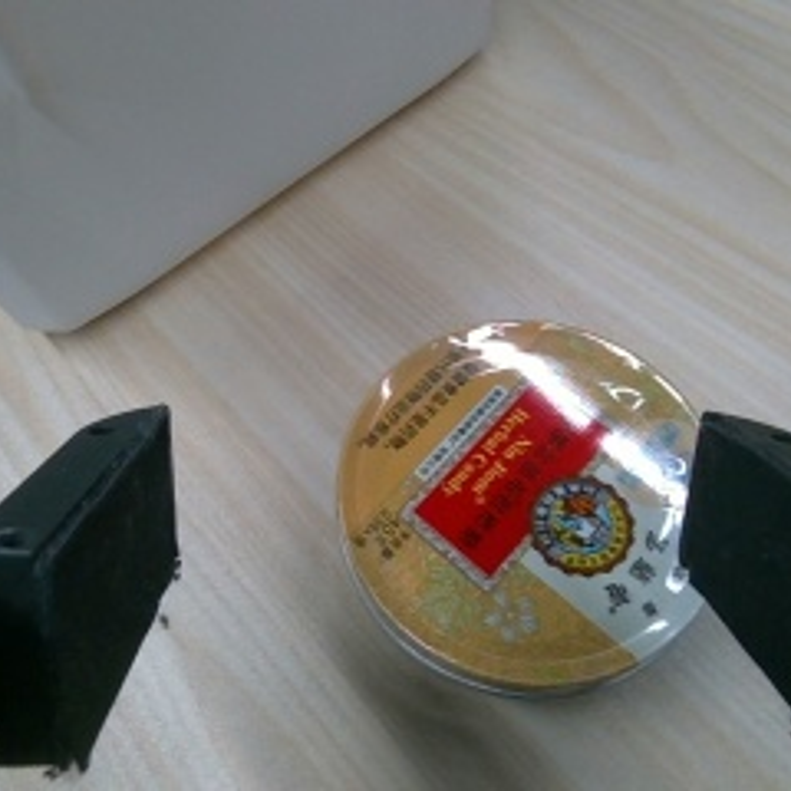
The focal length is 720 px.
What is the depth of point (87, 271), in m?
0.16
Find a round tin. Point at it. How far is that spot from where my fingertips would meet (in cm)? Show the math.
Where the fingertips would meet: pixel (414, 437), depth ≈ 11.2 cm
Round tin: pixel (522, 439), depth ≈ 13.5 cm
Ahead = object depth − fingertip depth = 13.5 − 11.2 = 2.3 cm
Right of the fingertips ≈ 2.2 cm
Down from the fingertips ≈ 0.2 cm
Distance = √(ahead² + right² + down²) = √(2.3² + 2.2² + 0.2²) = 3.2 cm
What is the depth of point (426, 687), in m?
0.14
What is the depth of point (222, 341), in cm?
17.9
